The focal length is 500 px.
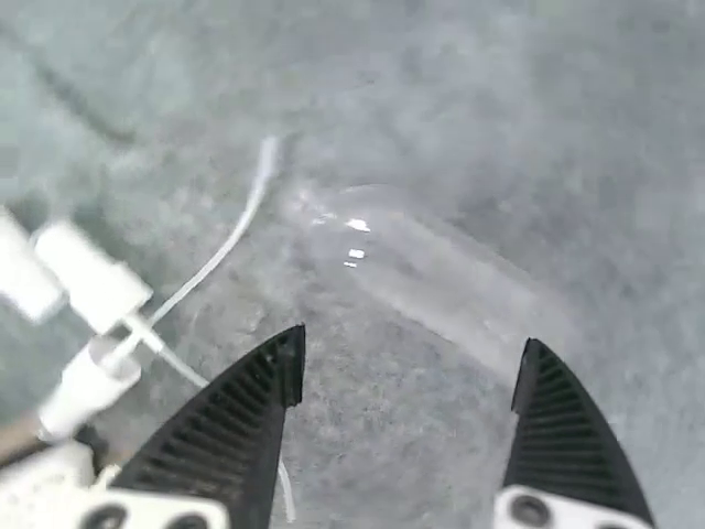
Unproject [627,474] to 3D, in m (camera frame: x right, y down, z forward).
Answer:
(0.044, 0.035, 0.083)

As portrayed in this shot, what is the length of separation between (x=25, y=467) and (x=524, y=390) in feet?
0.668

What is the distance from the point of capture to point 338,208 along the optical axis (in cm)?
20.5

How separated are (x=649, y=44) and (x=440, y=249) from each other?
0.390 ft

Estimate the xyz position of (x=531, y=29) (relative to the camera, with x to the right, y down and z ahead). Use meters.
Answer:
(0.067, -0.093, 0.197)

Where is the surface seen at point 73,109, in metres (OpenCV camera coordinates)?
(-0.107, -0.058, 0.185)

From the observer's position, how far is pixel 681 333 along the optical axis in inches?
9.38

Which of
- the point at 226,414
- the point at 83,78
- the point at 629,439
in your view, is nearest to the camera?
the point at 226,414

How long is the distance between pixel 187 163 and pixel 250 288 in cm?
5.5

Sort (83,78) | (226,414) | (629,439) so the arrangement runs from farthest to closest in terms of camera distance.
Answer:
1. (629,439)
2. (83,78)
3. (226,414)

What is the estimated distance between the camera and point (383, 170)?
203mm

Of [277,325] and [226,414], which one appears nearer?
[226,414]

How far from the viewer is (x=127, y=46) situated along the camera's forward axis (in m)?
0.182

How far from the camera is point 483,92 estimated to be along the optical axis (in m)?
0.200

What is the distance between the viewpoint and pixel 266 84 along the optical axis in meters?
0.191

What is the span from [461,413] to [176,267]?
0.473ft

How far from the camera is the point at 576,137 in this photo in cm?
20.9

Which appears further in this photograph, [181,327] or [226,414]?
[181,327]

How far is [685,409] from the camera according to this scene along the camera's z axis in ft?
0.821

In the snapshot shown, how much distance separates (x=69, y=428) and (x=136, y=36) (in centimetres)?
15.8

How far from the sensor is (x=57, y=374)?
206 mm

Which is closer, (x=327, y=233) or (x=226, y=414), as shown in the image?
(x=226, y=414)

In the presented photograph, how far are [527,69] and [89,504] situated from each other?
201mm
